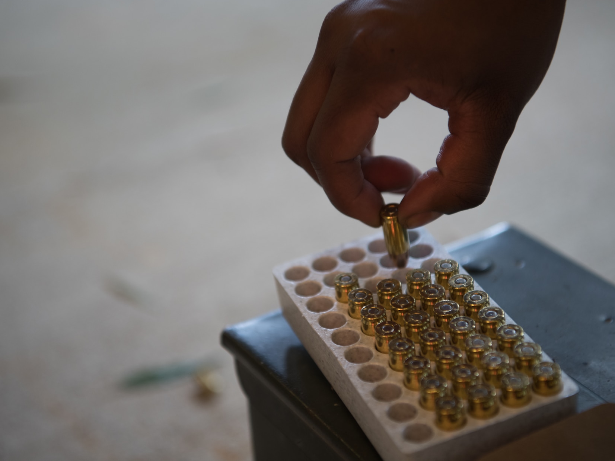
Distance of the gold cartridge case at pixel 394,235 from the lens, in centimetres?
41.3 centimeters.
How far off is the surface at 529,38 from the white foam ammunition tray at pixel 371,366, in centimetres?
13.5 centimeters.
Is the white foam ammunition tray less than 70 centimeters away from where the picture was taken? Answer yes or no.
Yes.
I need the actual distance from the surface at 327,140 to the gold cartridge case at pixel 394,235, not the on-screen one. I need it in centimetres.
5.2 centimeters.
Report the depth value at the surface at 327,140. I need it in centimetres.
39.0 centimeters.
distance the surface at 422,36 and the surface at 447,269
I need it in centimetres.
9.3 centimeters.
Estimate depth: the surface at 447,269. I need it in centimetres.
40.1 centimeters.
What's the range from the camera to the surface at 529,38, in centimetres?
37.8 centimeters.
